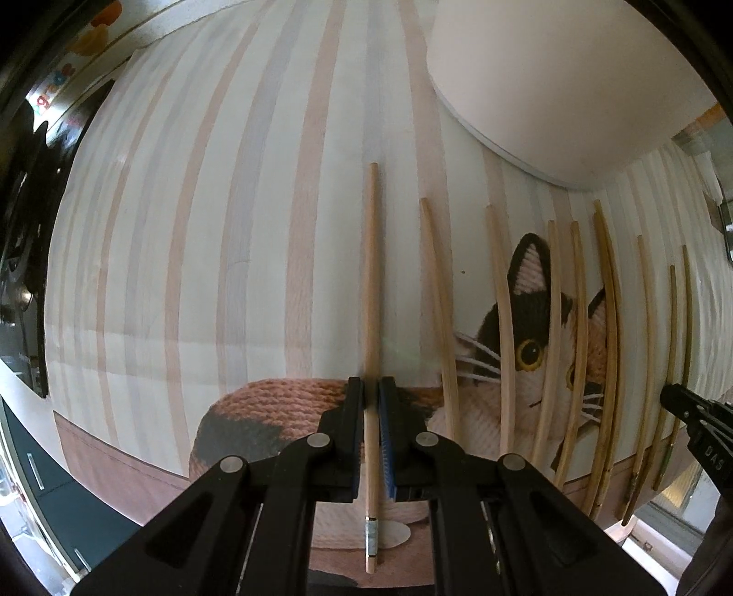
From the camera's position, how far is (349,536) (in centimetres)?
12.4

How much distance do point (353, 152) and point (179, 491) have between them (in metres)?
0.236

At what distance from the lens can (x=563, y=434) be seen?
0.405 feet

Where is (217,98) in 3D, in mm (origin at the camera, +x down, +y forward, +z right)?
(-154, 136, -108)

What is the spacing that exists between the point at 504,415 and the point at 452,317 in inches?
2.31

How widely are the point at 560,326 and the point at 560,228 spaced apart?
5.6 centimetres

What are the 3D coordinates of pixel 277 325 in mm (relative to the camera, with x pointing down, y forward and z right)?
(6, 129, -43)

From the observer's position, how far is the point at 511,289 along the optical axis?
5.03 inches

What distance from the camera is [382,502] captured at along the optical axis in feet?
0.409

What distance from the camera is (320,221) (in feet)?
0.430

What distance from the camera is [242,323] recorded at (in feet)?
0.426

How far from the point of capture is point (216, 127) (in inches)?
5.29

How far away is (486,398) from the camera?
12.6 centimetres

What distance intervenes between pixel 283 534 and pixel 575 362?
15.9 centimetres
